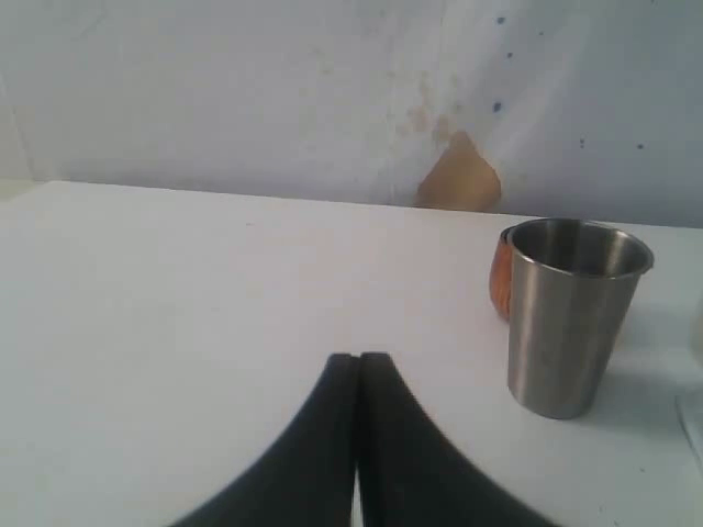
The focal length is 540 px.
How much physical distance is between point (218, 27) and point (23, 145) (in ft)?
1.154

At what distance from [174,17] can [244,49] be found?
94 millimetres

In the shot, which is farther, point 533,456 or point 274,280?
point 274,280

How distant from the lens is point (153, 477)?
0.319 m

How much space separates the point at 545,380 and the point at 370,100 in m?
0.436

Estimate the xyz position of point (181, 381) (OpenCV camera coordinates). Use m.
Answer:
(-0.122, 0.103, 0.395)

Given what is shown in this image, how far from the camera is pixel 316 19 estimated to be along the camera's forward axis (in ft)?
2.144

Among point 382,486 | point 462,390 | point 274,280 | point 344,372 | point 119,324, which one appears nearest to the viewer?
point 382,486

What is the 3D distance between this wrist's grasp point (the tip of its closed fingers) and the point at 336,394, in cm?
2.6

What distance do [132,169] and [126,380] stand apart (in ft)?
1.518

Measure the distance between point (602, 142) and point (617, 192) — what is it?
0.071 m

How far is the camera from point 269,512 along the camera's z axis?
61mm

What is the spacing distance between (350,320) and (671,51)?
477mm

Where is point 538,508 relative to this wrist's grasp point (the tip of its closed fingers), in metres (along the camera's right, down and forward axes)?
(0.105, 0.120, 0.189)

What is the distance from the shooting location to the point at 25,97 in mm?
755

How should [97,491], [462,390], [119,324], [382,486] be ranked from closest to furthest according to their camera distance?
1. [382,486]
2. [97,491]
3. [462,390]
4. [119,324]

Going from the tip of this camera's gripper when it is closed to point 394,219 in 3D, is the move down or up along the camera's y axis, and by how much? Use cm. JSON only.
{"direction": "up", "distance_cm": 5.8}

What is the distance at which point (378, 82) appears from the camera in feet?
2.213

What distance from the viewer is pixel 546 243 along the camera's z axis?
1.261 ft

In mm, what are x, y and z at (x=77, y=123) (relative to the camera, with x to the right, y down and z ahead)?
(-380, -162, 761)

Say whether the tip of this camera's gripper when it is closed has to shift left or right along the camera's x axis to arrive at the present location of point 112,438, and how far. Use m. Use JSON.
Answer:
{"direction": "left", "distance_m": 0.151}

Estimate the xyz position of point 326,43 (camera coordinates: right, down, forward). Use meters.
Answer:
(-0.028, -0.240, 0.664)

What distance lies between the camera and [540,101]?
0.656 meters

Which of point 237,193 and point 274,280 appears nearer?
point 274,280

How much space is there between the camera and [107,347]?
1.407ft

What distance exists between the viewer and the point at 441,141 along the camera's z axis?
27.36 inches

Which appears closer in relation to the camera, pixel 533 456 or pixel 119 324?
pixel 533 456
